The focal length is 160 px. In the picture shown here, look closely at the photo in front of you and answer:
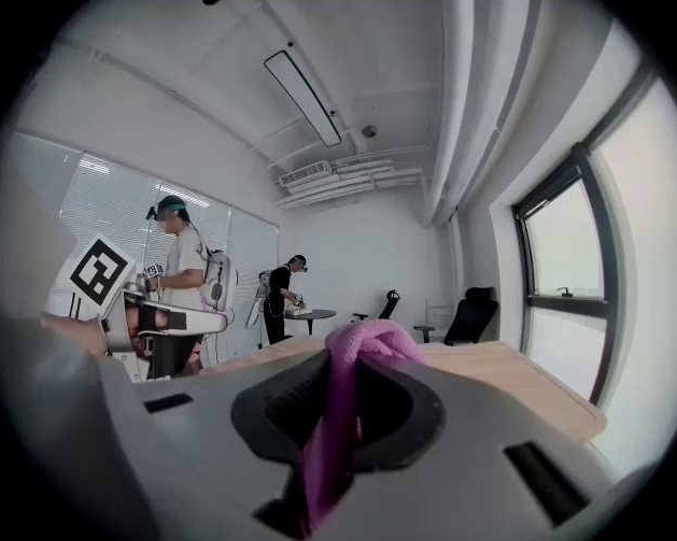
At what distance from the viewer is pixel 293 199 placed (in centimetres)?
277.5

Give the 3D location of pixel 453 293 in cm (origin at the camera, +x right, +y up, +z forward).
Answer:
(151.9, -30.0, 186.5)

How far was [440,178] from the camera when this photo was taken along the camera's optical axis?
1.134m

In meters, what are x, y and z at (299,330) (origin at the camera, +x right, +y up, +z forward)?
(-0.739, -1.147, 2.946)

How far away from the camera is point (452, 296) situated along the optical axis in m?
2.050

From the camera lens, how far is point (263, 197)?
2684 mm

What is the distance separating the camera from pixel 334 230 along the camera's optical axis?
292.5cm

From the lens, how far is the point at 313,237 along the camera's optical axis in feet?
10.066

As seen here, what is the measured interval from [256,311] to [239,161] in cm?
240.1

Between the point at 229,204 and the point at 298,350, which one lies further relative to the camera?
the point at 229,204

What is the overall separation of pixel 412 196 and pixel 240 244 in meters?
2.907

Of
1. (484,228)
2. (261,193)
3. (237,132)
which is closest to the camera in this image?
(484,228)

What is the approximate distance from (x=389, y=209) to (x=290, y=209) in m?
2.092

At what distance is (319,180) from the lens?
7.971 ft

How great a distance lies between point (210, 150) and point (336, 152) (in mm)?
1966

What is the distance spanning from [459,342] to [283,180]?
10.273 ft

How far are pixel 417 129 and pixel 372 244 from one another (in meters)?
1.910

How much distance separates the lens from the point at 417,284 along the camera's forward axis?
2292 mm

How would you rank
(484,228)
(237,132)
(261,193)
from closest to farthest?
(484,228) < (237,132) < (261,193)

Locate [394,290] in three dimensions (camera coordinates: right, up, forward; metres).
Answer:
(0.781, -0.287, 2.187)

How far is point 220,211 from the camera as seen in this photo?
199.4 cm

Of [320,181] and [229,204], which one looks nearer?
[229,204]

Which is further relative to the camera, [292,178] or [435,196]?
[292,178]
